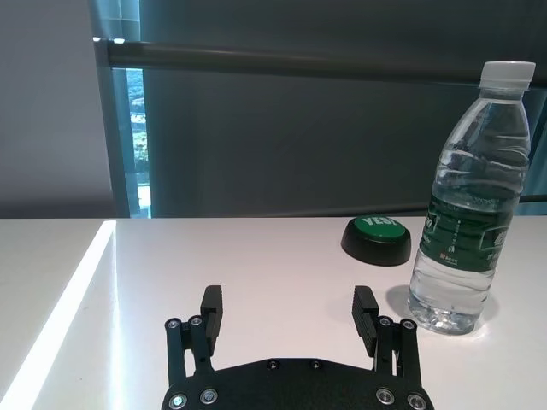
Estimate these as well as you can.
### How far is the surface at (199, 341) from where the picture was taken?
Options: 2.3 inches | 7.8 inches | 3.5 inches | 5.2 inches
5.2 inches

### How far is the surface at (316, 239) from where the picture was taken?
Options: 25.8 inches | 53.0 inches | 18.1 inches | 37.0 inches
18.1 inches

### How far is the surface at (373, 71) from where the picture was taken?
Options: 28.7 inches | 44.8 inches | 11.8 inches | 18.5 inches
28.7 inches

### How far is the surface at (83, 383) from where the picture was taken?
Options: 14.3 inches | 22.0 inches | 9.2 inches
9.2 inches

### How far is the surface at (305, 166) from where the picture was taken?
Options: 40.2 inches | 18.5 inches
40.2 inches

